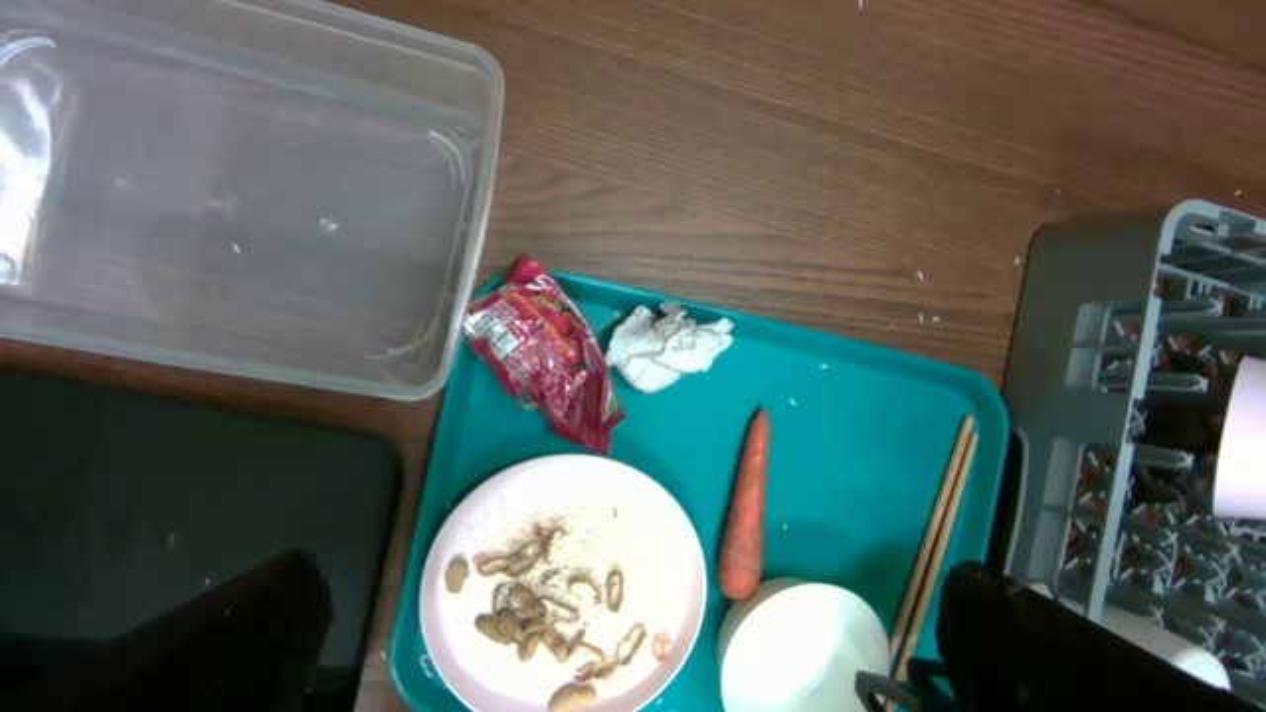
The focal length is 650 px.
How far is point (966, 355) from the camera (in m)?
0.50
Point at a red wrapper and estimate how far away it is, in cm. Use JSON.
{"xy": [529, 333], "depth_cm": 40.7}
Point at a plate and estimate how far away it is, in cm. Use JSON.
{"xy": [586, 493], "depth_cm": 42.9}
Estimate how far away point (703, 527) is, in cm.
45.4
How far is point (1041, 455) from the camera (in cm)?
45.9
